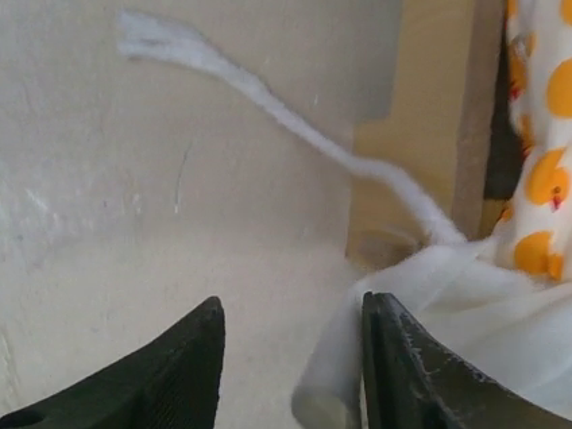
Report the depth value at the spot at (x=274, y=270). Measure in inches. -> 10.3 in
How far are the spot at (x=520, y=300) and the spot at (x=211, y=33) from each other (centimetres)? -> 17.1 cm
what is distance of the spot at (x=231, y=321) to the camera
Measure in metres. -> 0.260 m
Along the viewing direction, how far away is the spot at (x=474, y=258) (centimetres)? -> 14.5 cm
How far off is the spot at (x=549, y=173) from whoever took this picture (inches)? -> 5.5 in
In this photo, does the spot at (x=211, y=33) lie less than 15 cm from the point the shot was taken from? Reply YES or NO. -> NO
